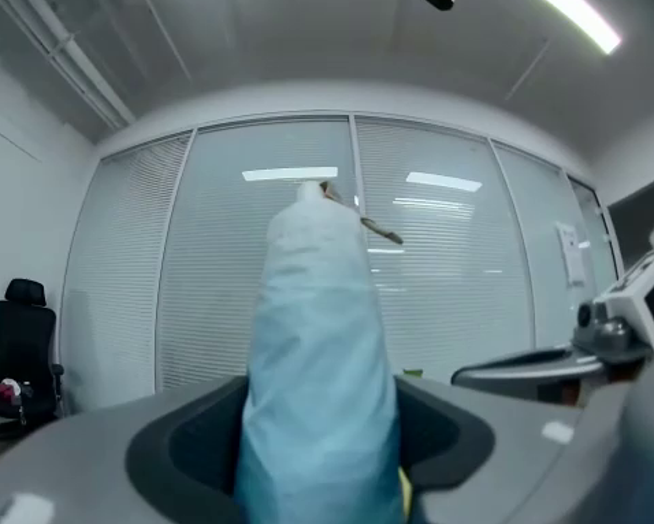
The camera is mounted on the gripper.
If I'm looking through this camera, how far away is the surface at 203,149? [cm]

114.6

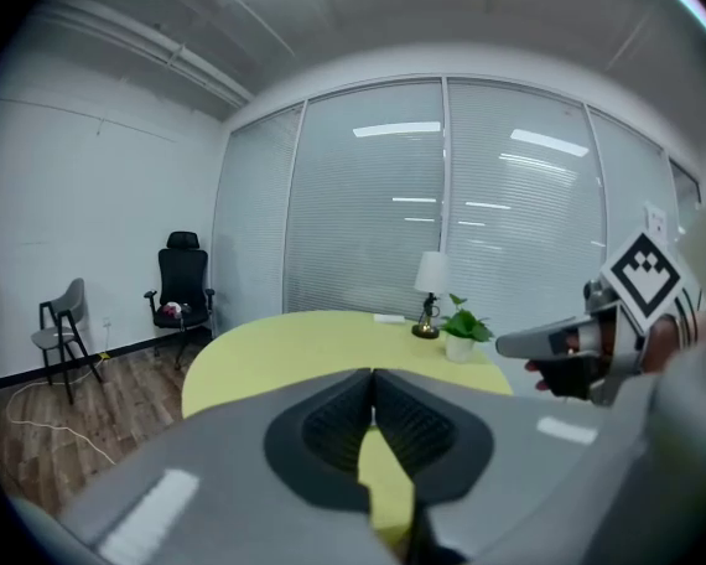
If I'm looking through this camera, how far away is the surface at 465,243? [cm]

90.4

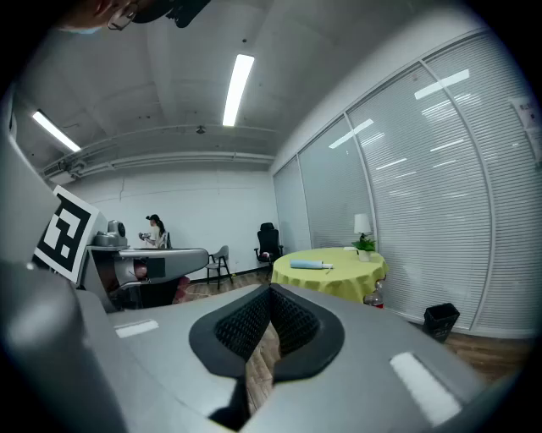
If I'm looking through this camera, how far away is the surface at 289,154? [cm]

243.1

